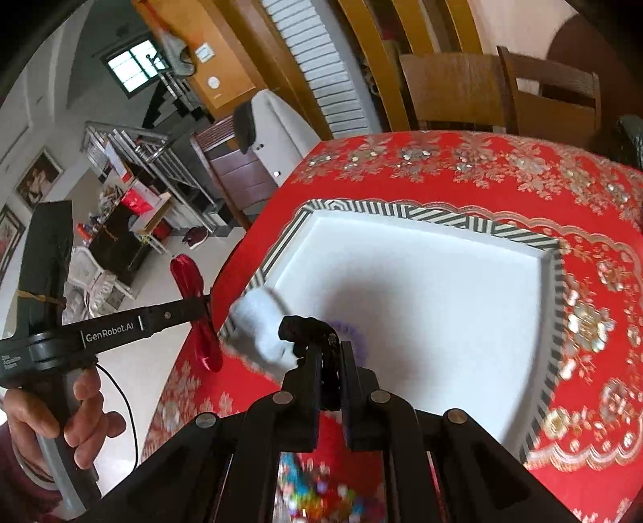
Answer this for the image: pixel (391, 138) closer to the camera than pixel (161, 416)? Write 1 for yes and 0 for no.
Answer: 0
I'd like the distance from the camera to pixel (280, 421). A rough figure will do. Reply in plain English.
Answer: In camera coordinates, pixel (280, 421) has a depth of 3 inches.
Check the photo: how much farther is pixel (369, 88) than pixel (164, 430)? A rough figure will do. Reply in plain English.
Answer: The additional distance from the camera to pixel (369, 88), beyond pixel (164, 430), is 22 inches.
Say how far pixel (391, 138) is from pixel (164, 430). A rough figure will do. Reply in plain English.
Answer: distance from pixel (391, 138) to pixel (164, 430) is roughly 26 inches
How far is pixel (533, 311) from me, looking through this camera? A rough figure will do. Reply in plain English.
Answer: The range from the camera to pixel (533, 311) is 7 inches.
